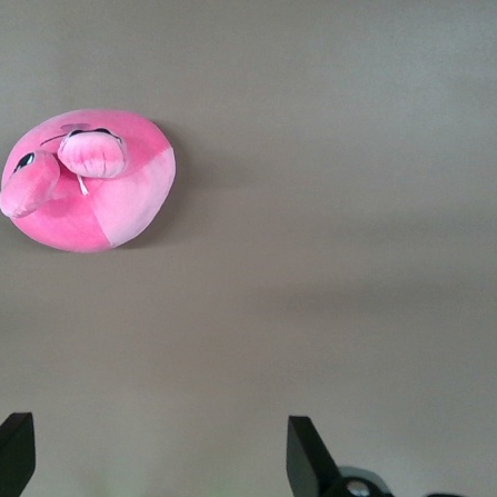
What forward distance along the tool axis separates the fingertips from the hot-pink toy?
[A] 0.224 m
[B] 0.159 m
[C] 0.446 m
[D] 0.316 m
A
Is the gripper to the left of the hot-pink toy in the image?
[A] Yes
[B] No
B
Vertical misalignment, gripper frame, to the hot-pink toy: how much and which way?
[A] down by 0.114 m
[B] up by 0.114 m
B
